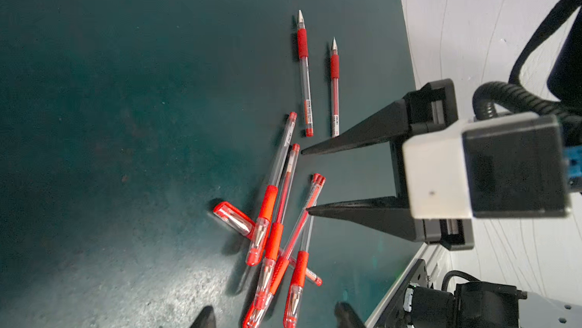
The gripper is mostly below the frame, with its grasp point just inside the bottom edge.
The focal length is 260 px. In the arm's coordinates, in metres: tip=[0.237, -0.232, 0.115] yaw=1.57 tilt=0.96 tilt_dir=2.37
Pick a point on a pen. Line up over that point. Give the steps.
Pen: pixel (301, 21)
Going straight down, the gripper lands at: (160, 276)
Offset right in the picture ~ 0.136 m
Offset up in the picture ~ 0.242 m
Picture right, in the arm's axes = (cos(yaw), sin(yaw)) = (cos(1.57), sin(1.57)) = (0.001, 1.000)
Picture up, in the arm's axes = (-sin(yaw), cos(yaw)) = (-1.000, 0.001)
Move = offset right * picture right + offset up * picture up = 0.136 * (0.001, 1.000) + 0.242 * (-1.000, 0.001) = (-0.242, 0.136) m
Goal = tip + move = (0.237, -0.232) + (-0.242, 0.136) = (-0.005, -0.096) m
Distance to move = sqrt((-0.242)**2 + 0.136**2) = 0.278 m
Lined up before the move (within 0.02 m)? 0.278 >= 0.02, so no
